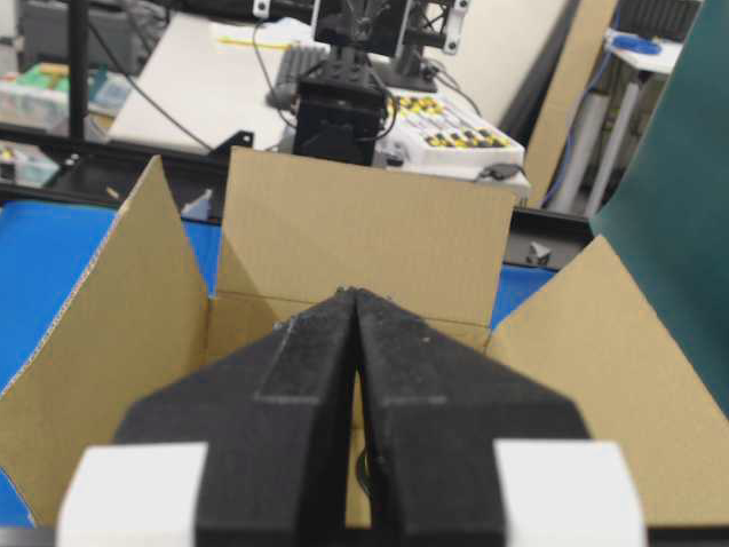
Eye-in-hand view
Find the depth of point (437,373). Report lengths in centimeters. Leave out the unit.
10.5
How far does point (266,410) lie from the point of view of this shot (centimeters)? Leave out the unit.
9.4
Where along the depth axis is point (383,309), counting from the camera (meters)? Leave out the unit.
0.141
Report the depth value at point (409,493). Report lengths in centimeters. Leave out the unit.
7.6
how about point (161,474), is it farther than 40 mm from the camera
yes
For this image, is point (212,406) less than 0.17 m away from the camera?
yes
